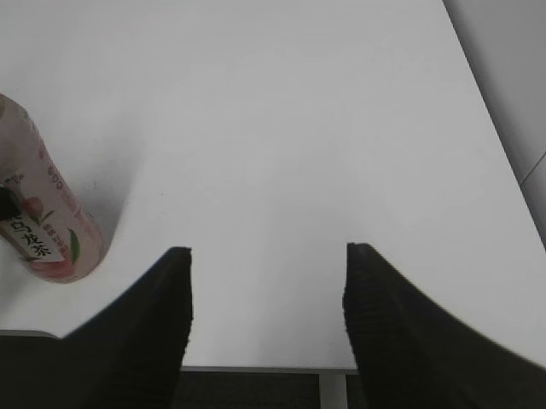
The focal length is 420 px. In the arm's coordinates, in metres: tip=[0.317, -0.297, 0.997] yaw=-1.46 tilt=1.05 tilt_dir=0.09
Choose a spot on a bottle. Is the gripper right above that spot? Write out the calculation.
Bottle: pixel (44, 223)
Spot straight below the gripper: (251, 406)
Error right in the picture: about -0.151 m
Error up in the picture: about 0.107 m
Picture right, in the arm's axes = (cos(yaw), sin(yaw)) = (cos(-1.46), sin(-1.46)) = (0.111, -0.994)
Picture up, in the arm's axes = (-sin(yaw), cos(yaw)) = (0.994, 0.111)
Move = error right * picture right + error up * picture up = -0.151 * (0.111, -0.994) + 0.107 * (0.994, 0.111) = (0.090, 0.162) m
Target = tip + move = (0.317, -0.297) + (0.090, 0.162) = (0.407, -0.135) m
Length of the move = sqrt(0.090^2 + 0.162^2) = 0.185 m
Lined up (within 0.02 m)? 0.185 >= 0.02, so no
